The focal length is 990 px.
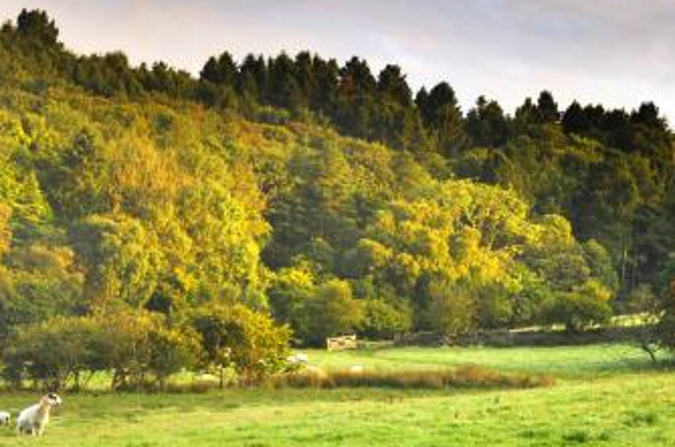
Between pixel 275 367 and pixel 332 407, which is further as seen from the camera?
pixel 275 367

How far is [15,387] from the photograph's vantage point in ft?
188

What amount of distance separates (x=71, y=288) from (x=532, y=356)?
36.8m

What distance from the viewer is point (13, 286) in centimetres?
7712

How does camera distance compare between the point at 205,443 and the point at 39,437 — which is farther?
the point at 39,437

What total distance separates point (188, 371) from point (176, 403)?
13460 mm

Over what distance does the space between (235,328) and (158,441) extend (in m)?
29.3

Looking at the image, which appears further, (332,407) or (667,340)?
(667,340)

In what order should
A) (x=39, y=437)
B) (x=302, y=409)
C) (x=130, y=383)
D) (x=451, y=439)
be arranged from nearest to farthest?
(x=451, y=439), (x=39, y=437), (x=302, y=409), (x=130, y=383)

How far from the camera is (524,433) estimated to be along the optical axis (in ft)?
86.6

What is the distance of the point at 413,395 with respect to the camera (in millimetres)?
50255

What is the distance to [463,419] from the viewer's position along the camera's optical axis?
101ft

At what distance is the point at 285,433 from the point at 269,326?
31.1 metres

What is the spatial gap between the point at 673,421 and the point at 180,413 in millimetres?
22258

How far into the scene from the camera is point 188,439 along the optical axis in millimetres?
29640

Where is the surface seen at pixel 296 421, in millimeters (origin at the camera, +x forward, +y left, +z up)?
(33591, 1331, -6616)

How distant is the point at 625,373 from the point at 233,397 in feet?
76.0

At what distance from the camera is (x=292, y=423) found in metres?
32.8

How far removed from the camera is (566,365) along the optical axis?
6658 centimetres

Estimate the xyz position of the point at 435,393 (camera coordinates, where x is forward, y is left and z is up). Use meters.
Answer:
(51.49, -5.15, -8.83)

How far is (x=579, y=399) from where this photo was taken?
35211mm

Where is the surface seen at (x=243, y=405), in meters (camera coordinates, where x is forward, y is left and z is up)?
(45.30, 4.14, -8.15)

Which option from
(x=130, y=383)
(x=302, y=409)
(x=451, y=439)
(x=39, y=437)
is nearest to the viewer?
(x=451, y=439)
